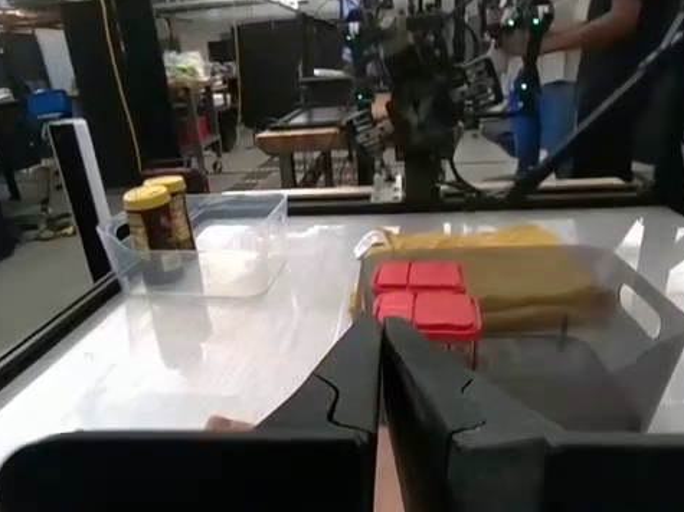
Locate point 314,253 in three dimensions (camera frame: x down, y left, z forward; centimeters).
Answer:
(-0.3, 3.6, 61.9)

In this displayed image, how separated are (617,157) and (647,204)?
86 mm

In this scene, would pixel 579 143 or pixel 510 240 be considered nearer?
pixel 510 240

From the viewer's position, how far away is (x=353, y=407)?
64 mm

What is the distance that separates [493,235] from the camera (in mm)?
602

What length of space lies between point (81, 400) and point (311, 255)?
321mm

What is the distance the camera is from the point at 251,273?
51.6cm

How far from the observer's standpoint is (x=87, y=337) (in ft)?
1.497

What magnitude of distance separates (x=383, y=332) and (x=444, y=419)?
33 mm

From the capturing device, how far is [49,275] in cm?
299.6

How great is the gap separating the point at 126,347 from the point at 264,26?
3927mm

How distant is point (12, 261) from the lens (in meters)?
3.270

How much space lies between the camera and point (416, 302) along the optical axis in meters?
0.299

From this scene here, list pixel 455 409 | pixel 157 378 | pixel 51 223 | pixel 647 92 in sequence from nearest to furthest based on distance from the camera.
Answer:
pixel 455 409 → pixel 157 378 → pixel 647 92 → pixel 51 223

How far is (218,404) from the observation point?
0.353 meters

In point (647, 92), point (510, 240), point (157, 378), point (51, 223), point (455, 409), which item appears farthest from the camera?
point (51, 223)

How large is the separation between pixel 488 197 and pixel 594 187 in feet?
0.541

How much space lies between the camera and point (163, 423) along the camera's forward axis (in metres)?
0.339

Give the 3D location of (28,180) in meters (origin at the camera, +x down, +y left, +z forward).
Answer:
(-0.740, 3.077, 4.523)

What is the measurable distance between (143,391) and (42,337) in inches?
5.70

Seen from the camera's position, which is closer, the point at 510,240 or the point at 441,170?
the point at 510,240

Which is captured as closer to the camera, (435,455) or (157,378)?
(435,455)

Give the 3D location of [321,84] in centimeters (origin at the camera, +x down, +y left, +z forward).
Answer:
(-103.3, 12.2, 280.5)
